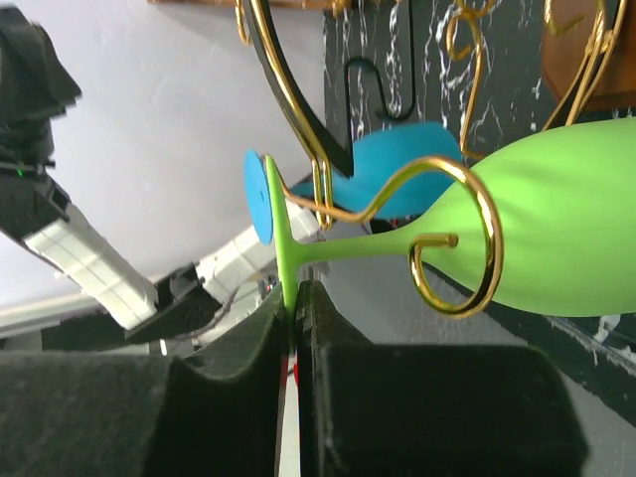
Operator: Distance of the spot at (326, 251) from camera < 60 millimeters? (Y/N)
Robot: N
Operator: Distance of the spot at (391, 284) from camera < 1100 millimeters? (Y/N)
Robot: Y
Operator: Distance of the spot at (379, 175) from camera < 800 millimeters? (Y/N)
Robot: Y
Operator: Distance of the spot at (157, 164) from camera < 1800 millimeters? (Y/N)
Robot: Y
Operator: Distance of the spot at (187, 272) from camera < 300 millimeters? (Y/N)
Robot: N
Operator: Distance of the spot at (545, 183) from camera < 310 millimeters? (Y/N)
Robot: Y
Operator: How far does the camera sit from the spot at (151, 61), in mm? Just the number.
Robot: 706
